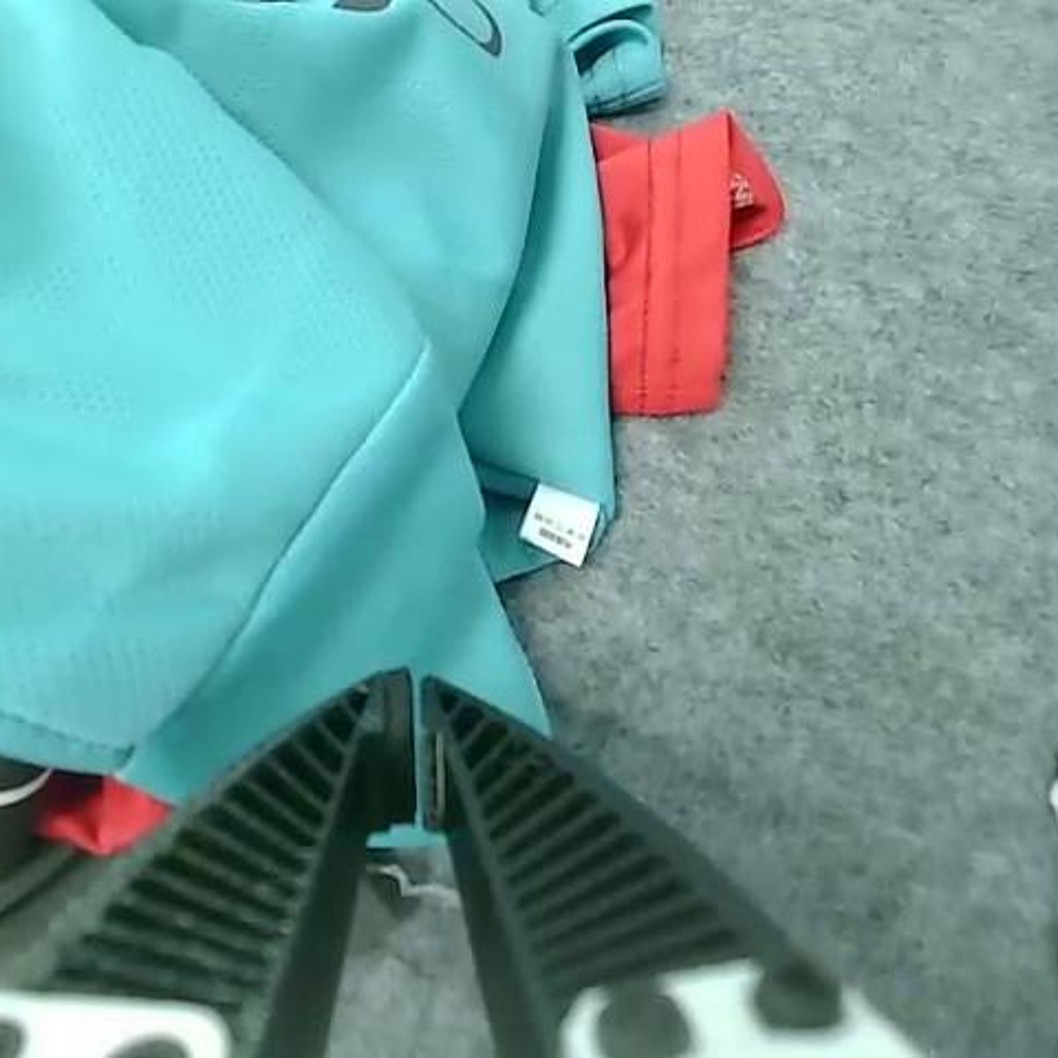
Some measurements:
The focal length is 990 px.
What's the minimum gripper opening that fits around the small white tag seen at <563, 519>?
Approximately 1.3 cm.
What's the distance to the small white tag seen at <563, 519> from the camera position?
About 19.3 cm from the camera.
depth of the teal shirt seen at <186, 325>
That's 12.7 cm.
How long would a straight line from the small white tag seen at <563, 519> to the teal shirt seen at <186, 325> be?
It comes to 8.9 cm.
